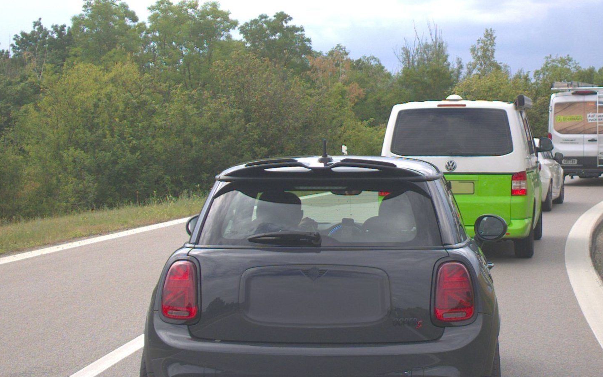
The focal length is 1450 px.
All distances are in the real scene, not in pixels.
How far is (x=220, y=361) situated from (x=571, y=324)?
19.2ft

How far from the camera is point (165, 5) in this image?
56.3 meters

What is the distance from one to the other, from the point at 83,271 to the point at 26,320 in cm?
438

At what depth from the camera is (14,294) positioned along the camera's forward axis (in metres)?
14.2

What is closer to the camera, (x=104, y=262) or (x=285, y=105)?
(x=104, y=262)

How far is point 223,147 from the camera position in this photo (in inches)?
1697

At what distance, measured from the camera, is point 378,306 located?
659 centimetres

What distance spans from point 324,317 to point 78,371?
352 centimetres

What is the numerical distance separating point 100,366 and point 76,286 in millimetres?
5249

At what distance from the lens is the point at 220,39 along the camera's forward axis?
192ft

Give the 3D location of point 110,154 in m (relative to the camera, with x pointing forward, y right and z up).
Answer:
(40.87, -5.38, 0.94)

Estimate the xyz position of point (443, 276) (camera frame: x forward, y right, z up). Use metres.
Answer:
(6.57, 0.65, -0.40)

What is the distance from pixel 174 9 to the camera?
185ft

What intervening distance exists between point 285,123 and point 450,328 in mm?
40463

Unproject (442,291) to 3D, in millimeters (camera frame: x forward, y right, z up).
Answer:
(6540, 636, -466)

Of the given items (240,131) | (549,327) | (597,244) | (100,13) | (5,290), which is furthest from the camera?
(100,13)

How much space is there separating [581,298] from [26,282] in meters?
5.78

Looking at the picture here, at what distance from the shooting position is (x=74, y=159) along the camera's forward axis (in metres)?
42.6

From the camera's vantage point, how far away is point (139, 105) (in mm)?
42234

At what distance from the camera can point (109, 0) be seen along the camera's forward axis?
56.2 metres

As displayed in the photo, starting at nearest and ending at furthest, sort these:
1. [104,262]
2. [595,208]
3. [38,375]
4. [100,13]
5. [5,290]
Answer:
[38,375] → [5,290] → [104,262] → [595,208] → [100,13]

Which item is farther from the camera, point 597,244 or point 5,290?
point 597,244

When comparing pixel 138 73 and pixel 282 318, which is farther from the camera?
pixel 138 73
